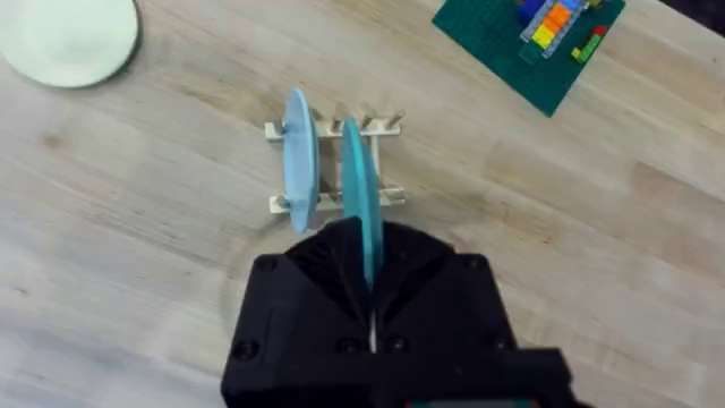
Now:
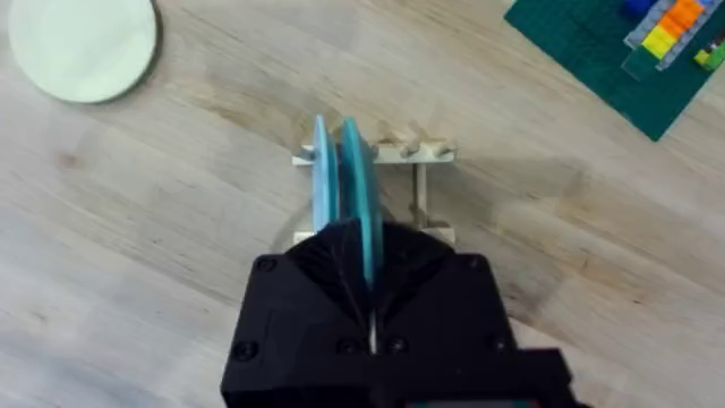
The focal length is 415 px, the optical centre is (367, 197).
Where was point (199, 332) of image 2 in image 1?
[183, 294]
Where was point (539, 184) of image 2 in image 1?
[467, 152]
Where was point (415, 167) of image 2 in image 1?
[369, 138]
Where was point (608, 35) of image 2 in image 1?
[510, 36]
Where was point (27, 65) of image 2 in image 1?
[9, 53]
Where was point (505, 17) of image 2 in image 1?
[433, 21]
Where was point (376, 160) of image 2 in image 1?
[338, 134]
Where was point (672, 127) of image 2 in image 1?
[560, 106]
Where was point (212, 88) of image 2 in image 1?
[189, 76]
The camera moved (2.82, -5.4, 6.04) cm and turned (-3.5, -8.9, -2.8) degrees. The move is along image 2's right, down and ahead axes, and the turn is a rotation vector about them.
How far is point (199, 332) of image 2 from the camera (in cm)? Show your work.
Match in image 1: (183, 294)
Lens distortion: small
With the camera's turn undone = (183, 294) rotated by (3.5, 8.9, 2.8) degrees = (254, 256)
Shift in y = 256 − 332 = -76 px
Pixels from centre = 256 − 197 = 59 px
Depth = (focal length × move down − pixels from centre × move ahead) / shift = (415 × (-5.4) − 59 × 6.04) / (-76) = (-2241 − 356.36) / (-76) = -2597.36 / (-76) = 34.2 cm
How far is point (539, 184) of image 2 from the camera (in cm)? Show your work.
Match in image 1: (467, 152)
Lens distortion: small
With the camera's turn undone = (467, 152) rotated by (3.5, 8.9, 2.8) degrees = (543, 130)
Shift in y = 130 − 184 = -54 px
Pixels from centre = 130 − 197 = -67 px
Depth = (focal length × move down − pixels from centre × move ahead) / shift = (415 × (-5.4) − (-67) × 6.04) / (-54) = (-2241 − (-404.68)) / (-54) = -1836.32 / (-54) = 34.0 cm
